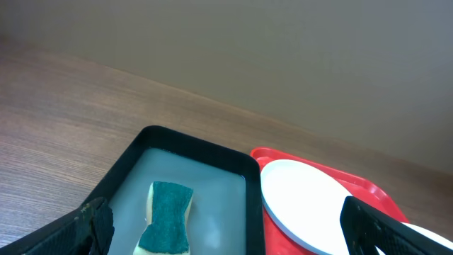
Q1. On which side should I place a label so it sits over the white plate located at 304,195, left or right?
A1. Right.

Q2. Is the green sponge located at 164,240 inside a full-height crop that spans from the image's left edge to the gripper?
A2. Yes.

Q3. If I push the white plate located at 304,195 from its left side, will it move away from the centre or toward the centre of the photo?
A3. Away from the centre.

